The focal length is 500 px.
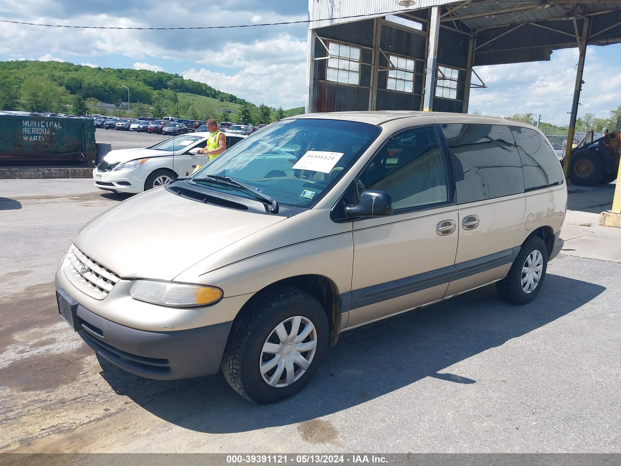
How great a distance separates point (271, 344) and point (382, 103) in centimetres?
2052

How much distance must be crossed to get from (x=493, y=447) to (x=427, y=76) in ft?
38.0

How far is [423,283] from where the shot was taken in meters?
3.82

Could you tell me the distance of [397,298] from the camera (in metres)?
3.68

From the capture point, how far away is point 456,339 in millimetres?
4215

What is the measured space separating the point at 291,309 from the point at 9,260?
443 centimetres

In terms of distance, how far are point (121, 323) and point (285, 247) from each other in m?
1.01

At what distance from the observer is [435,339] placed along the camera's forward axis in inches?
165

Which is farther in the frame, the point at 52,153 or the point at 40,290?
the point at 52,153

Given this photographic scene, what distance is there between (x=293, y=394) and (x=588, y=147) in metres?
19.7

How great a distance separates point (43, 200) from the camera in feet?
32.1

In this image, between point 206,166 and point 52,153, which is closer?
point 206,166

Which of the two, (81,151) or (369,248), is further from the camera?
(81,151)

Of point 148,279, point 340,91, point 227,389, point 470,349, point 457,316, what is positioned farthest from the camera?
point 340,91

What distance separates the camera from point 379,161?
3551 mm

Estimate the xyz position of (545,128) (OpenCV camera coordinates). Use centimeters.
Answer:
(2256, -1000, 4766)

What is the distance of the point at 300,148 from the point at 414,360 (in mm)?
1857

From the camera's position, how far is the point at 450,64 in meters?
24.3

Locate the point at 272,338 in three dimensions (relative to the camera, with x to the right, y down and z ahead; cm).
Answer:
(-23, 64, 300)

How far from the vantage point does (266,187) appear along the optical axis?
11.6 feet

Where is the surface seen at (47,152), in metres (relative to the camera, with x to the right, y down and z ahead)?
(-7.92, -2.42, 14.97)

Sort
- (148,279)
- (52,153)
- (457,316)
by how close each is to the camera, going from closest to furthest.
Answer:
(148,279), (457,316), (52,153)

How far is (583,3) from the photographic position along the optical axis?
18.5 meters
